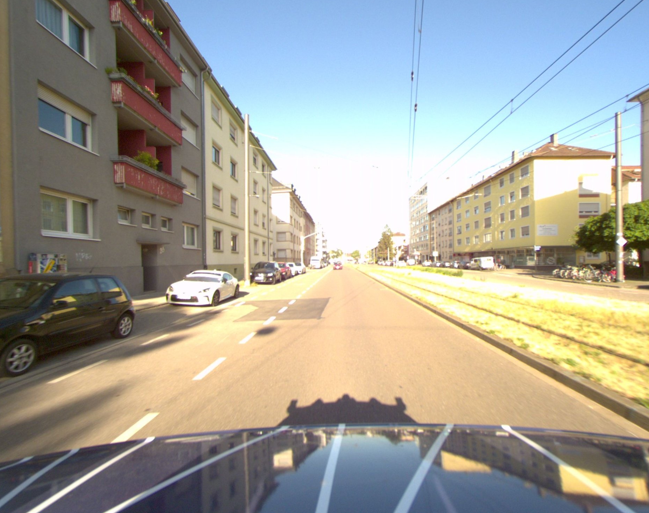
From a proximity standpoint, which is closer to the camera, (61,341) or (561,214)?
(61,341)

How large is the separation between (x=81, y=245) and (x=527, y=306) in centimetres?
1451

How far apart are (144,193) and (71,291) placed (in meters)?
9.41

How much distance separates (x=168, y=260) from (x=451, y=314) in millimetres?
14310

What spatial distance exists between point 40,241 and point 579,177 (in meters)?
53.3

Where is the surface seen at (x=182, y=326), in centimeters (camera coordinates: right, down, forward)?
(-408, 204, 951)

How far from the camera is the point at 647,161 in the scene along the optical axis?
2553 centimetres

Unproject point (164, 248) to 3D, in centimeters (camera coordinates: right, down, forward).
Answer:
(-794, -39, 1655)

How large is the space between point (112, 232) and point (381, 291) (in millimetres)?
11733

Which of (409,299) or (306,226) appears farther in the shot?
(306,226)

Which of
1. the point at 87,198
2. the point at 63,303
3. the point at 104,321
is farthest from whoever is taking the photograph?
the point at 87,198

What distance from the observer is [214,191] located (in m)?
23.7

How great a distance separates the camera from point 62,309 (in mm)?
6234

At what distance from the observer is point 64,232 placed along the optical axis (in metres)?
11.1

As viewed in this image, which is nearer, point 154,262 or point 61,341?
point 61,341

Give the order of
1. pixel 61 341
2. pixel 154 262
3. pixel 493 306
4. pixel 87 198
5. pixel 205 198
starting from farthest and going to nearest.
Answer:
pixel 205 198 → pixel 154 262 → pixel 87 198 → pixel 493 306 → pixel 61 341

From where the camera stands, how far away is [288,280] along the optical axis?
28.1 metres

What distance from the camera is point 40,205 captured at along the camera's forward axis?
1060 cm

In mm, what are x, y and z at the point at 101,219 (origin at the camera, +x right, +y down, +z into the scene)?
(-8217, -1356, 12428)

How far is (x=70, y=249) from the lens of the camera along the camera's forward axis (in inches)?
436

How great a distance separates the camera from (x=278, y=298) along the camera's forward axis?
50.6ft

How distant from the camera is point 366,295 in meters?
14.2

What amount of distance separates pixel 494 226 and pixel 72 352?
5796cm
